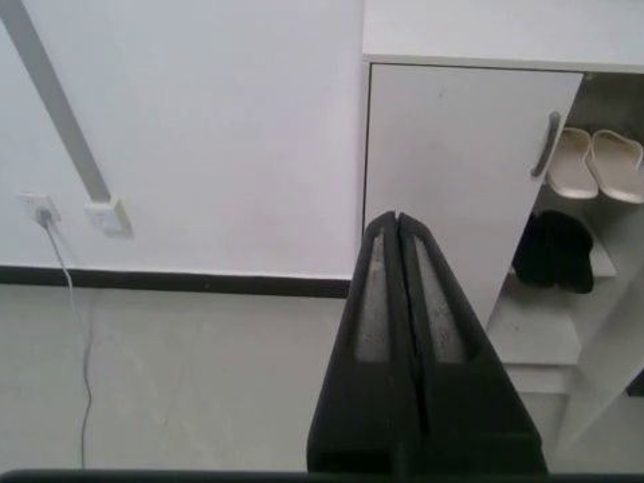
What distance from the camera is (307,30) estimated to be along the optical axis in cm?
70.3

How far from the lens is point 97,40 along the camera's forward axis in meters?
0.748

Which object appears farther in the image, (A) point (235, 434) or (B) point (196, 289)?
(B) point (196, 289)

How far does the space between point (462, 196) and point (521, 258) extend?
275 mm

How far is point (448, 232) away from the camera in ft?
2.035

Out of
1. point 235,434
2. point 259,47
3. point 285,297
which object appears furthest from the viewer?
point 285,297

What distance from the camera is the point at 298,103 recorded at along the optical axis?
2.584ft

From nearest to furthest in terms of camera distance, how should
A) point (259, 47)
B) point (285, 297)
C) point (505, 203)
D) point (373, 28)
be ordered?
point (373, 28)
point (505, 203)
point (259, 47)
point (285, 297)

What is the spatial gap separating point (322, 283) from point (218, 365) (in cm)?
31.2

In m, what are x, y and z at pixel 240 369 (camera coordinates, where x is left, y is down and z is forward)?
(0.183, 0.292, 1.023)

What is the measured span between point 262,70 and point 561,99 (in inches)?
18.99

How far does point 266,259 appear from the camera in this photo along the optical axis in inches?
42.67

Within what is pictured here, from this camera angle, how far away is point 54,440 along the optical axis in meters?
0.933

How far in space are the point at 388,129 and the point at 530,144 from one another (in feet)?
0.574

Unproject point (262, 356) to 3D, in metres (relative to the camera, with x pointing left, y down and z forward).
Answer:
(0.137, 0.268, 1.045)

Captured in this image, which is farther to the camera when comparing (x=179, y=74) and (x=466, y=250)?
(x=179, y=74)

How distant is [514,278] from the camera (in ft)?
3.289

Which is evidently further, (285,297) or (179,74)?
(285,297)

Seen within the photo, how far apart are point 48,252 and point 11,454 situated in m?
0.450

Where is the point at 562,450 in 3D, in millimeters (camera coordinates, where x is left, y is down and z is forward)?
(-504, 437, 871)

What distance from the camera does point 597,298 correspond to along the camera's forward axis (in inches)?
31.84

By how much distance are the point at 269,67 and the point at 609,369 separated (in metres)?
0.816

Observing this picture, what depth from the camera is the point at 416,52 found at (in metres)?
0.447
